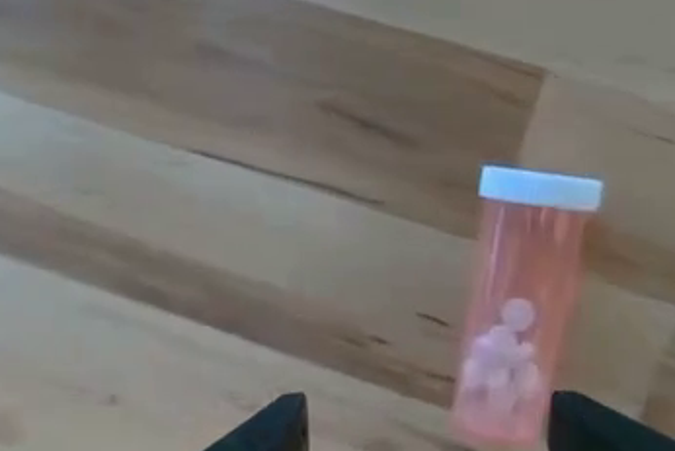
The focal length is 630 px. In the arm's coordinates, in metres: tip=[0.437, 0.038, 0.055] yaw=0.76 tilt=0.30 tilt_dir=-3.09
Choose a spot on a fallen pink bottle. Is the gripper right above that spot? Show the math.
Fallen pink bottle: pixel (517, 309)
Where the gripper would land: (471, 344)
Error right in the picture ≈ 0.011 m
Error up in the picture ≈ 0.009 m
Picture right, in the arm's axes = (cos(yaw), sin(yaw)) = (cos(0.76), sin(0.76)) = (0.725, 0.689)
Picture up, in the arm's axes = (-sin(yaw), cos(yaw)) = (-0.689, 0.725)
Move = error right × picture right + error up × picture up = 0.011 × (0.725, 0.689) + 0.009 × (-0.689, 0.725) = (0.002, 0.014) m
Goal = tip + move = (0.437, 0.038) + (0.002, 0.014) = (0.439, 0.052) m
Distance to move = √(0.002² + 0.014²) = 0.014 m
Lined up (within 0.02 m)? 0.014 < 0.02, so yes
